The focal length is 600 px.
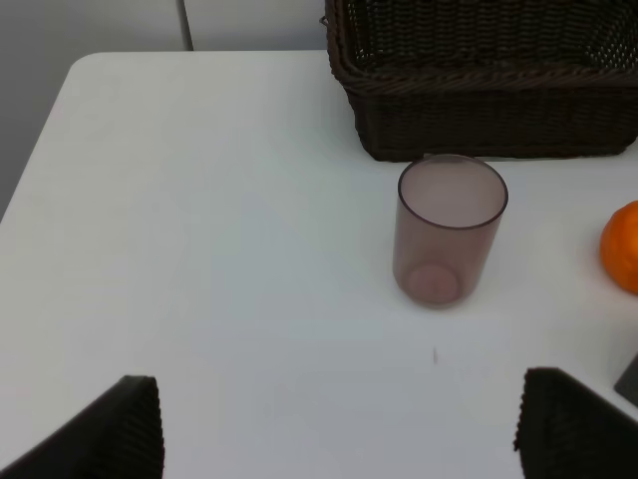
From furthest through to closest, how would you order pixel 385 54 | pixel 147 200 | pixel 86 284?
pixel 385 54 → pixel 147 200 → pixel 86 284

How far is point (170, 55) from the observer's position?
0.640 metres

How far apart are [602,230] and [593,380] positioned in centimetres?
14.0

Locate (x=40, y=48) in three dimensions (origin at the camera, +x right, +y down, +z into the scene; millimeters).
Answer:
(-312, -214, 669)

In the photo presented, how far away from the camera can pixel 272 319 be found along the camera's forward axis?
43.2cm

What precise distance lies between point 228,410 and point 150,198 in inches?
8.16

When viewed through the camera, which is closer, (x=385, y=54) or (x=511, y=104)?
(x=511, y=104)

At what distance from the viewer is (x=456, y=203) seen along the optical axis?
16.04 inches

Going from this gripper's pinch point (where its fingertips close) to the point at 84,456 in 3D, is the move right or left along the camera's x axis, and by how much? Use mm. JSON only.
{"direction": "left", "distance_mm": 38}

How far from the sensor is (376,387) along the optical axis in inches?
15.67

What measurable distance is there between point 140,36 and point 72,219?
0.864 ft

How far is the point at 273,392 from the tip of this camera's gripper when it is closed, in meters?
0.283

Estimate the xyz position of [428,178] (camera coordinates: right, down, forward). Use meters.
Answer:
(0.068, -0.043, 0.399)

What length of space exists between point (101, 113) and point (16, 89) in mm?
202

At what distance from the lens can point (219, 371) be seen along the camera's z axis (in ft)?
1.332

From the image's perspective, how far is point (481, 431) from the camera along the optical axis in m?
0.379

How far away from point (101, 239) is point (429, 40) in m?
0.370

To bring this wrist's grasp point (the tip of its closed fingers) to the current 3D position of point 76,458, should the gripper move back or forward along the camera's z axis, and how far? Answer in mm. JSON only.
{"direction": "back", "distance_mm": 36}

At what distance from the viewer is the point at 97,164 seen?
0.535 meters

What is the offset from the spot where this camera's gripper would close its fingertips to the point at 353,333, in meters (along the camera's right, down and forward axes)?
(0.017, 0.033, 0.301)

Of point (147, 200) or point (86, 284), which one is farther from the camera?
point (147, 200)

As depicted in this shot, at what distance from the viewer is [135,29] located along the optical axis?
0.655m

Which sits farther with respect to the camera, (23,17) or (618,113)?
(23,17)

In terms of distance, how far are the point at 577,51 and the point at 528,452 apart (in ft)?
1.919

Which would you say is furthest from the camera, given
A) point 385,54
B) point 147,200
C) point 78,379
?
point 385,54

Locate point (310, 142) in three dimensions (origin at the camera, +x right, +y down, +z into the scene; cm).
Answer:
(-1.3, -9.3, 55.4)

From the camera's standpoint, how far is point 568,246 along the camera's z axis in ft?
1.557
